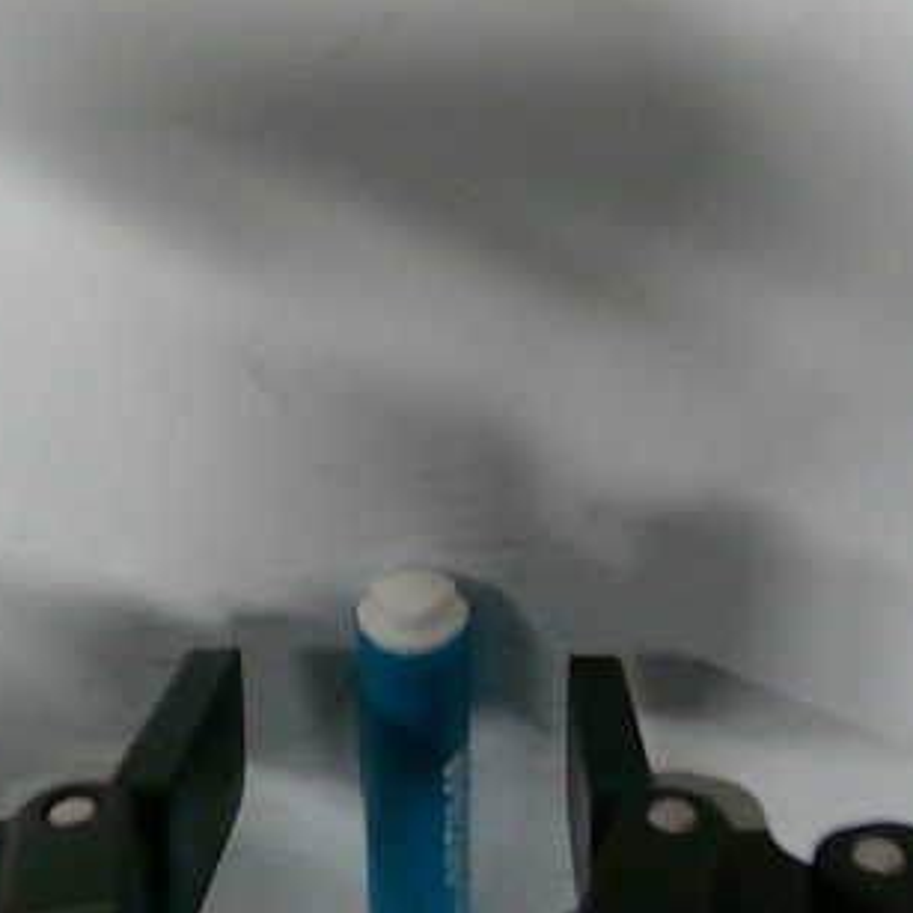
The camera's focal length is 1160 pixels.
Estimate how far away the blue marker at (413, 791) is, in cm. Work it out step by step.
Real span ~ 1.5 cm
Opposite edges: (364, 791), (468, 791)
Span in pixels = 468 - 364 = 104 px
Depth = focal length * real span / span in pixels = 1160 * 1.5 / 104 = 16.7 cm
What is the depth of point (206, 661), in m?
0.15
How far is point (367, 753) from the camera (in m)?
0.16
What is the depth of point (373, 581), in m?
0.17
